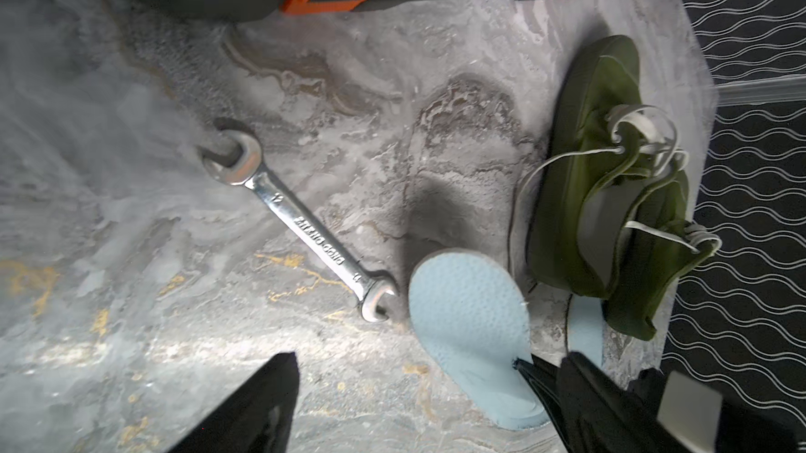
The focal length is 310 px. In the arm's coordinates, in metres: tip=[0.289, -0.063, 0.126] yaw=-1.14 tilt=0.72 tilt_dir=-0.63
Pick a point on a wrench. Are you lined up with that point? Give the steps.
Wrench: pixel (302, 225)
Going straight down, the gripper lands at: (313, 263)
Error right in the image ≈ -0.006 m
Error up in the image ≈ 0.025 m
Image right, in the arm's axes = (cos(yaw), sin(yaw)) = (cos(-1.14), sin(-1.14)) = (0.418, -0.909)
Image up, in the arm's axes = (-sin(yaw), cos(yaw)) = (0.909, 0.418)
Move = error right × image right + error up × image up = -0.006 × (0.418, -0.909) + 0.025 × (0.909, 0.418) = (0.020, 0.016) m
New position = tip + move = (0.289, -0.063) + (0.020, 0.016) = (0.309, -0.047) m
Length of the move = √(0.020² + 0.016²) = 0.026 m
Lined up (within 0.02 m)? 0.026 ≥ 0.02, so no
